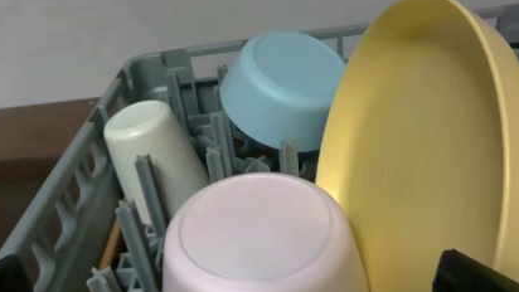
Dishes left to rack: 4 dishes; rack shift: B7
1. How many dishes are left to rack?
There are 4 dishes left to rack.
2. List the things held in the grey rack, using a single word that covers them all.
Dishes
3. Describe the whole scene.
A grey plastic rack holds a pale pink bowl and a light blue bowl, both upside down, along with an upturned white cup. A yellow plate stands upright on the right side. Behind the rack is a plain light grey surface, with something dark brown at the left.
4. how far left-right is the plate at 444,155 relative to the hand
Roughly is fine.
10 cm to the right.
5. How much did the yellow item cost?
The photo can't tell me what the yellow plate cost.
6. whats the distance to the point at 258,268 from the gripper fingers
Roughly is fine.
10 cm.
